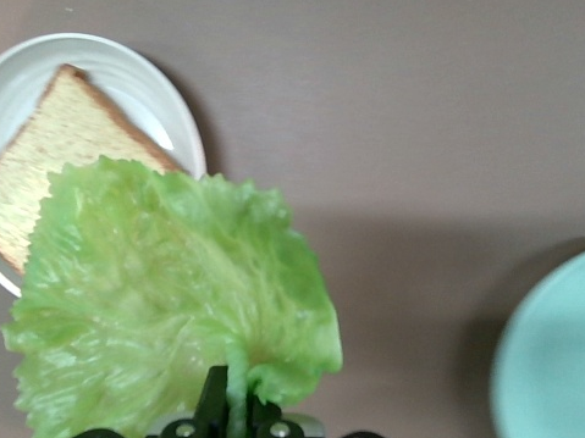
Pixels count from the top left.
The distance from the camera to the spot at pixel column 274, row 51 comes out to 32.5 centimetres.
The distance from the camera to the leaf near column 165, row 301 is 16.0 centimetres.
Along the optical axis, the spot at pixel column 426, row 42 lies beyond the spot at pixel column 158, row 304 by 14.8 centimetres.
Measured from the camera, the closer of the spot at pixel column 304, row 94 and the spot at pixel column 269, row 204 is the spot at pixel column 269, row 204.
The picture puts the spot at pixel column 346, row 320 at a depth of 33.2 centimetres.
